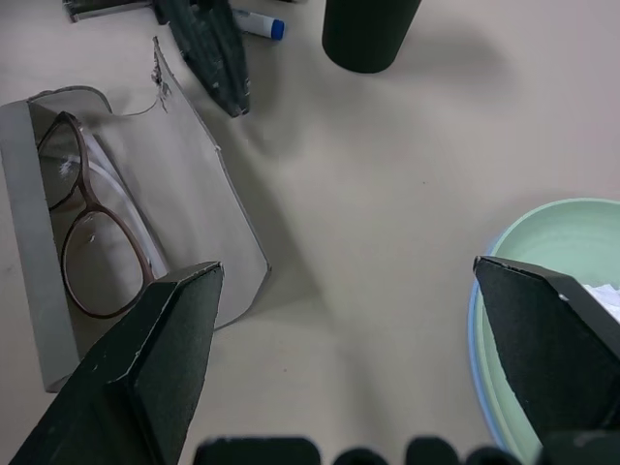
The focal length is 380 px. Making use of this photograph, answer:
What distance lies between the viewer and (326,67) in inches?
10.77

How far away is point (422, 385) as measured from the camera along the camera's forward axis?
18.2 cm

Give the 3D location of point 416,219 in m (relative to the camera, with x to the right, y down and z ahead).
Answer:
(0.066, -0.008, 0.225)

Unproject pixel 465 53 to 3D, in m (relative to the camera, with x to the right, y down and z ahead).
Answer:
(0.129, -0.144, 0.302)

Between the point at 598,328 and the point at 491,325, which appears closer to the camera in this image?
the point at 598,328

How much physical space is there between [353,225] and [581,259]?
132 millimetres

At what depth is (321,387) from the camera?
0.175 m

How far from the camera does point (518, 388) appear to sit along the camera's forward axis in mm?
82

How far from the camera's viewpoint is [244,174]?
0.729 ft

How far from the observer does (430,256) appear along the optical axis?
21.5cm

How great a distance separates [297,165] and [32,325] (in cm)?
15.7

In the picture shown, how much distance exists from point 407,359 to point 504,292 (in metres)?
0.108

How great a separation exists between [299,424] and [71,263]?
132mm

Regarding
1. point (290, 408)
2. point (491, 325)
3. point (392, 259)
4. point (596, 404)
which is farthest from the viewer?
point (392, 259)

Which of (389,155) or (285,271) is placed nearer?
(285,271)

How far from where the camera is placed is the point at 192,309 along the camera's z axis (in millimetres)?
81

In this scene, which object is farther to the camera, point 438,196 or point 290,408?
point 438,196

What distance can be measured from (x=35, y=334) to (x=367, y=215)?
0.169 meters

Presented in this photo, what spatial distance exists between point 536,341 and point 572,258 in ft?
0.569

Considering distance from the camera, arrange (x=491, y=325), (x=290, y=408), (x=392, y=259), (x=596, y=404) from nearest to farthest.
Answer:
(x=596, y=404), (x=491, y=325), (x=290, y=408), (x=392, y=259)

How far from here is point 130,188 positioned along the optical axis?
0.678 feet

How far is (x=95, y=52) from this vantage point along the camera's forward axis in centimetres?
25.3

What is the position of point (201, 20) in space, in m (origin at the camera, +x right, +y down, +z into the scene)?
(-0.051, -0.107, 0.189)
